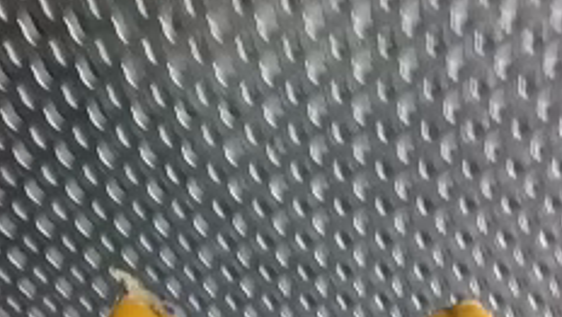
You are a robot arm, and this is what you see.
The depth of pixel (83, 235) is 374mm.
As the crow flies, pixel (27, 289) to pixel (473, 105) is 253mm.
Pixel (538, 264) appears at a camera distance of 367mm.
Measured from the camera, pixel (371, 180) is 347mm away.
